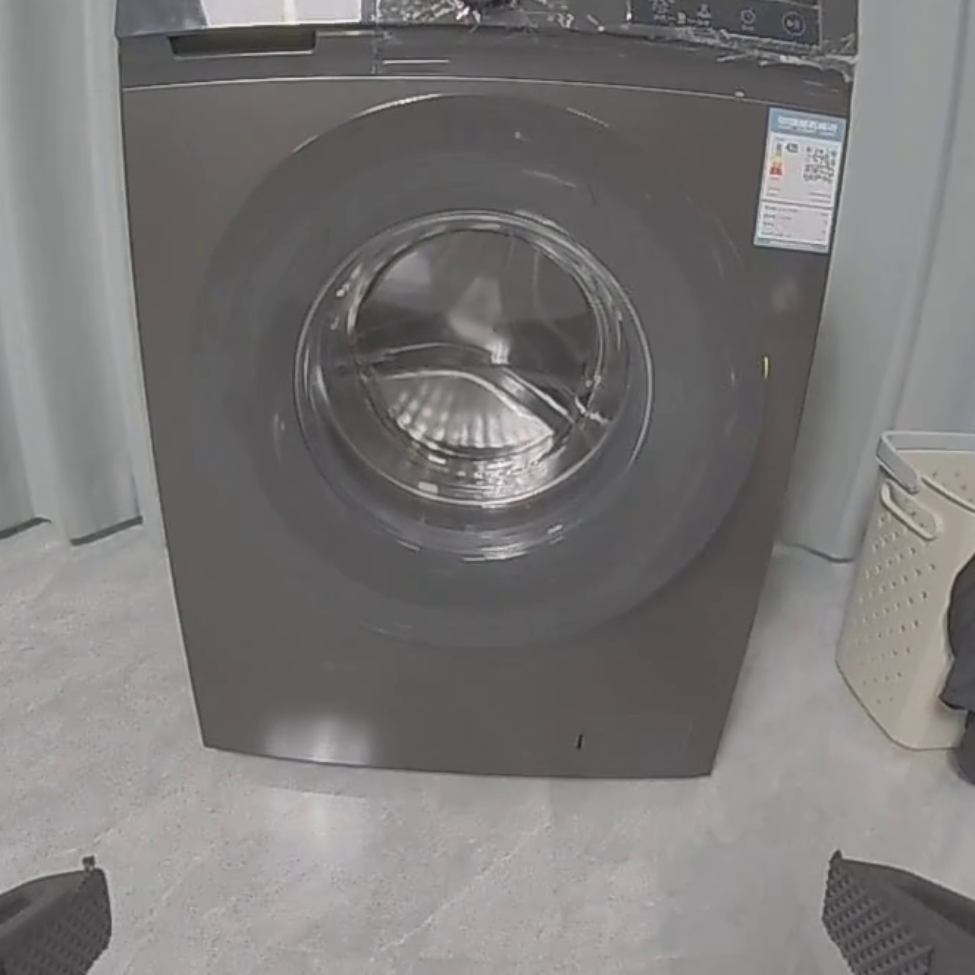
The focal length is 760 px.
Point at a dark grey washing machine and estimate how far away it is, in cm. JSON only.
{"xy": [486, 203], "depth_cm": 57.8}
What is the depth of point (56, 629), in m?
1.072
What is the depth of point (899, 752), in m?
0.872
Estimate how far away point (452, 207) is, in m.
0.580
